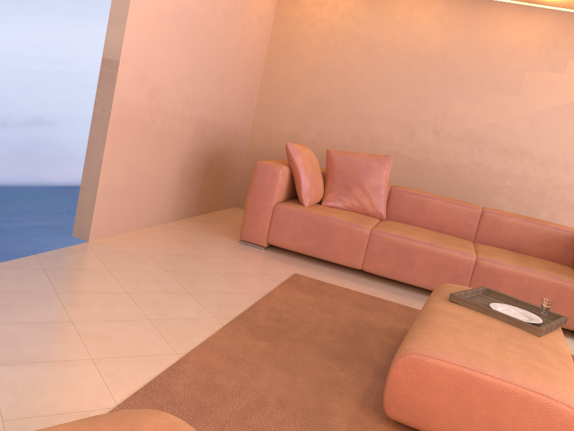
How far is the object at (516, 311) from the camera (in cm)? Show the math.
Opposite edges: (491, 303), (542, 322)
Real size ~ 25.8 cm
Size in pixels = sqrt((542 - 491)**2 + (322 - 303)**2) = 54 px
Focal length ~ 560 px
Depth = focal length * real size / size in pixels = 560 * 25.8 / 54 = 267.6 cm
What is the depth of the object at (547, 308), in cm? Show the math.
Opposite edges: (545, 297), (545, 316)
Real size ~ 9.1 cm
Size in pixels = 316 - 297 = 19 px
Depth = focal length * real size / size in pixels = 560 * 9.1 / 19 = 268.2 cm
